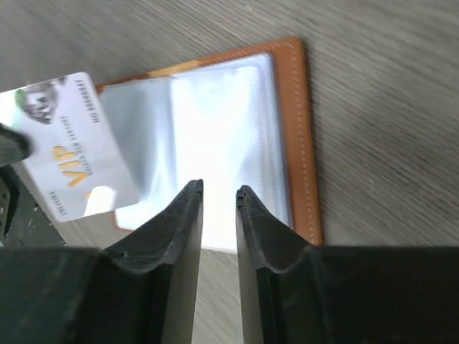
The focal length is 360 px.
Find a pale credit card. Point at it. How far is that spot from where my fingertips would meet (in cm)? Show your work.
Where the fingertips would meet: pixel (217, 190), depth: about 14.9 cm
Pale credit card: pixel (74, 165), depth: about 20.2 cm
Ahead = object depth - fingertip depth = 20.2 - 14.9 = 5.3 cm
Right of the fingertips: about -8.3 cm
Down from the fingertips: about -0.8 cm
Total distance = sqrt(ahead^2 + right^2 + down^2) = sqrt(5.3^2 + (-8.3)^2 + (-0.8)^2) = 9.9 cm
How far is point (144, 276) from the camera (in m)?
0.044
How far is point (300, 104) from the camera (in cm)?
15.5
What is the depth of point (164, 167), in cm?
20.9
